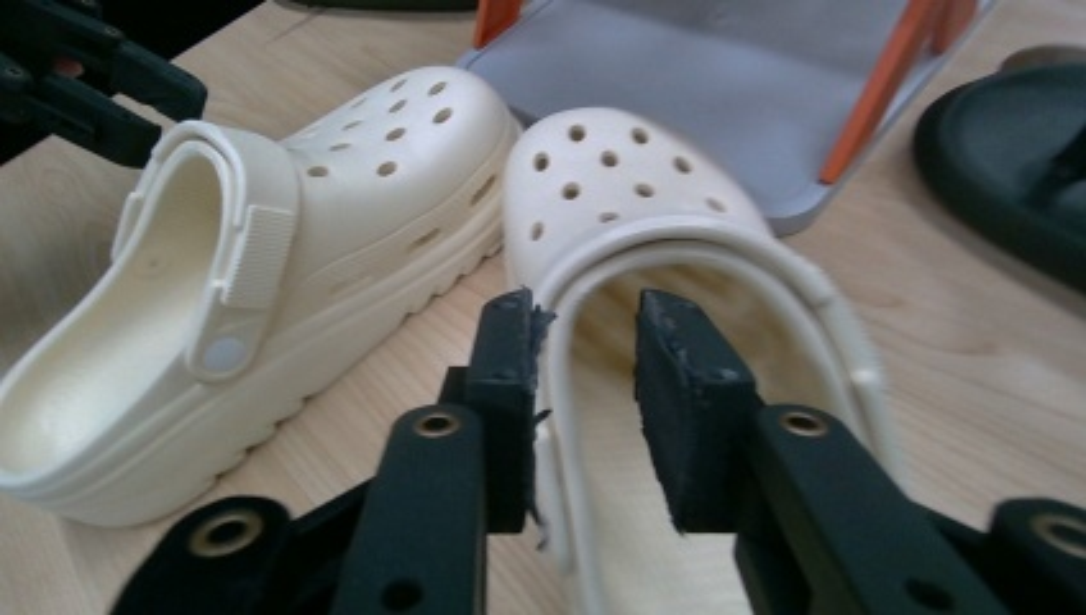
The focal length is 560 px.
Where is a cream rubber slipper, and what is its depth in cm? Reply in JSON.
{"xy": [295, 239], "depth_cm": 20.5}
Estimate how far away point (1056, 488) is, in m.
0.17
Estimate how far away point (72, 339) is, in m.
0.23
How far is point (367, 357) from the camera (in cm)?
25.8
